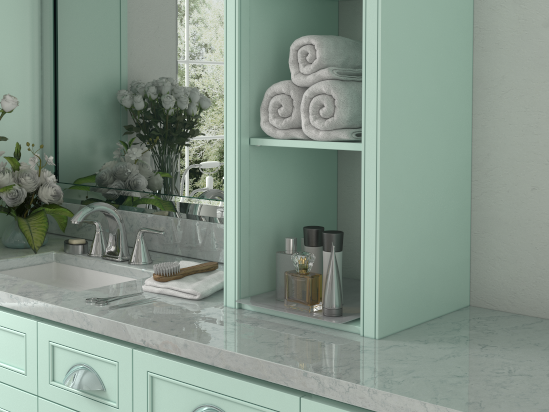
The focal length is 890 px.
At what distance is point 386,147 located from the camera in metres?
2.06

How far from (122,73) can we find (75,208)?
1.95ft

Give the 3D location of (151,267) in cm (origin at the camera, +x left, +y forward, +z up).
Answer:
(40, 294, -20)

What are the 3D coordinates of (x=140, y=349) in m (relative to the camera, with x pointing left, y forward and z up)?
(0.33, 2.23, -0.35)

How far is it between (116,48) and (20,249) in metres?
0.82

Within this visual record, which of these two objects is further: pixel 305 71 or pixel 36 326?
pixel 36 326

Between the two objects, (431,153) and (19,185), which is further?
(19,185)

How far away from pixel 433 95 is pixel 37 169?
6.47ft

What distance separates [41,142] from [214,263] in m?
1.26

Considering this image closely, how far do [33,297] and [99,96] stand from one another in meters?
1.09

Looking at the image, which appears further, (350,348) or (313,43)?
(313,43)

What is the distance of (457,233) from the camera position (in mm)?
2343

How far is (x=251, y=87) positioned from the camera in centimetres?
235

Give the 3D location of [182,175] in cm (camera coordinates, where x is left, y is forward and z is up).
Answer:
(32, 311, 11)

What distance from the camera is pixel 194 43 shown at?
9.89 feet

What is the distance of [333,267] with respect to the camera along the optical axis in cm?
220

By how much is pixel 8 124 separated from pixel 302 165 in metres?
1.49

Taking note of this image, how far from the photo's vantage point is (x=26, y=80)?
3.54 meters

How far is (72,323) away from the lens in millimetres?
2381

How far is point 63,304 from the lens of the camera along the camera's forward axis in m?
2.43

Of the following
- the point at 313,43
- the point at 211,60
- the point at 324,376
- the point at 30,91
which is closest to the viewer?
the point at 324,376

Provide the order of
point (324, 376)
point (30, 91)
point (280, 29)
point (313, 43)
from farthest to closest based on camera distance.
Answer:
point (30, 91)
point (280, 29)
point (313, 43)
point (324, 376)

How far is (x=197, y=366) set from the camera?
2.10 m
